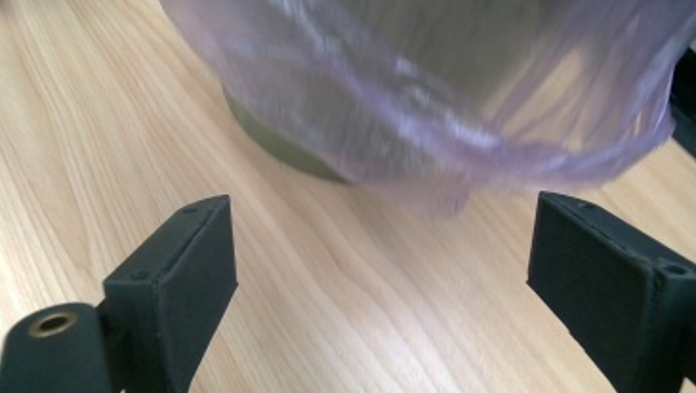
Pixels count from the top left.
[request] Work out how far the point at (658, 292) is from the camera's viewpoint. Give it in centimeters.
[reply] I'd estimate 6.4cm.
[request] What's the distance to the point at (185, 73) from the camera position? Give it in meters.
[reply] 0.261m from the camera.
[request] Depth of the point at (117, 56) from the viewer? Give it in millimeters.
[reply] Depth: 252mm.
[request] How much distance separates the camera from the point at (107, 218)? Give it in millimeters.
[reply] I'd say 203mm.
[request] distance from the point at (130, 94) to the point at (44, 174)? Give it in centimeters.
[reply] That's roughly 6.6cm.
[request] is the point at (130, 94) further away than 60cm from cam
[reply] no
